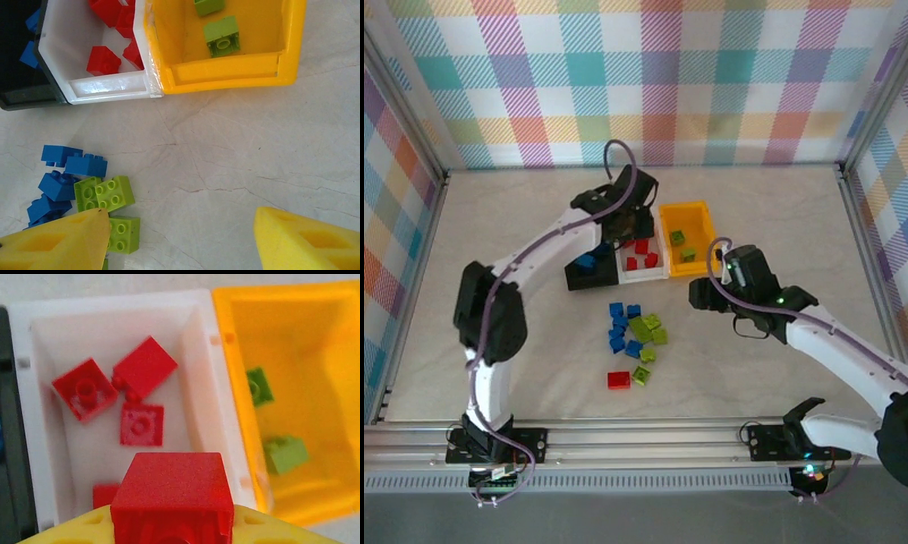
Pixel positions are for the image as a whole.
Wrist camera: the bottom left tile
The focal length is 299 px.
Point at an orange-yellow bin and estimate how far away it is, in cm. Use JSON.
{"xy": [290, 295], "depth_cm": 20.3}
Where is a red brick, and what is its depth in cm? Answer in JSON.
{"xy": [172, 519], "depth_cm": 7.2}
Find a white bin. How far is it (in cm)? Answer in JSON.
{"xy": [122, 302], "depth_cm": 17.7}
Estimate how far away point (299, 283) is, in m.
0.299
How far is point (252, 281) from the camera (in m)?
0.287
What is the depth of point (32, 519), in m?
0.151
